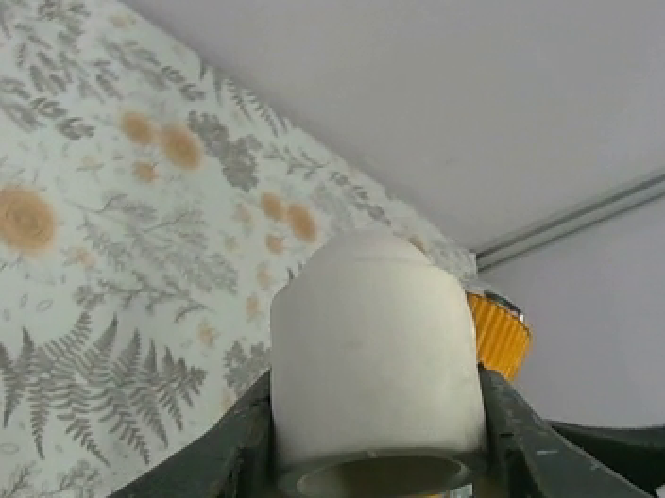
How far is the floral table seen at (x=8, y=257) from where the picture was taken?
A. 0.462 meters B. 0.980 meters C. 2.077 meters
A
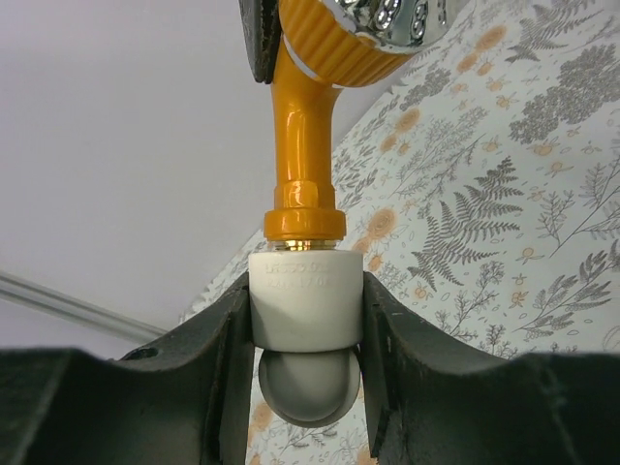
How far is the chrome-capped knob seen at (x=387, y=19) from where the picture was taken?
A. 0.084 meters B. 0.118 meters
A
